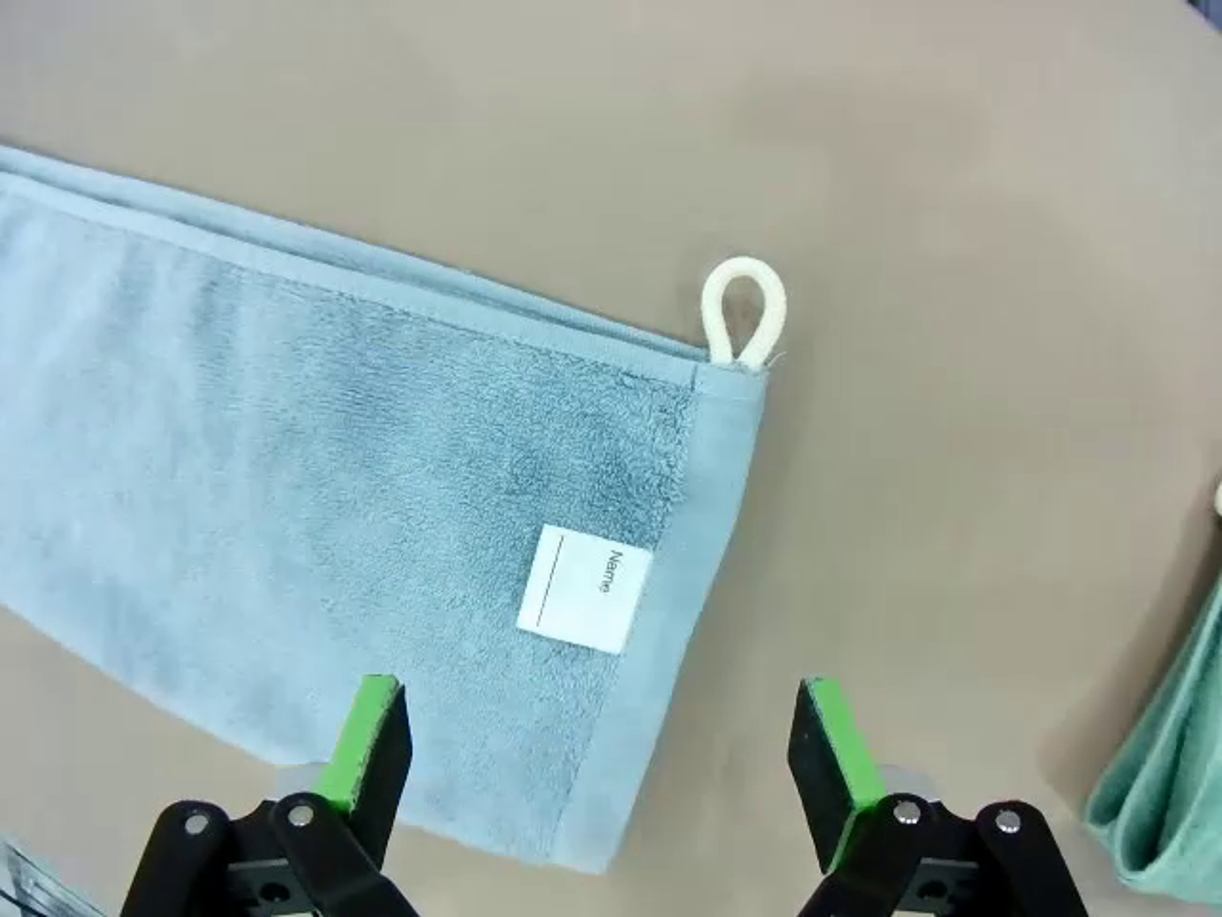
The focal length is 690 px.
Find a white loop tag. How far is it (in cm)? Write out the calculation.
Position in the image: (739, 266)
Edge pixels: (743, 256), (743, 365)
Size in pixels = 365 − 256 = 109 px
Actual size ≈ 3.1 cm
Depth = focal length × actual size ÷ size in pixels = 690 × 3.1 ÷ 109 = 19.6 cm
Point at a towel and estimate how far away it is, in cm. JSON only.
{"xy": [298, 449], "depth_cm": 19.5}
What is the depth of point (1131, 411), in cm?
18.9
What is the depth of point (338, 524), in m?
0.198
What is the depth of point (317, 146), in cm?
18.3
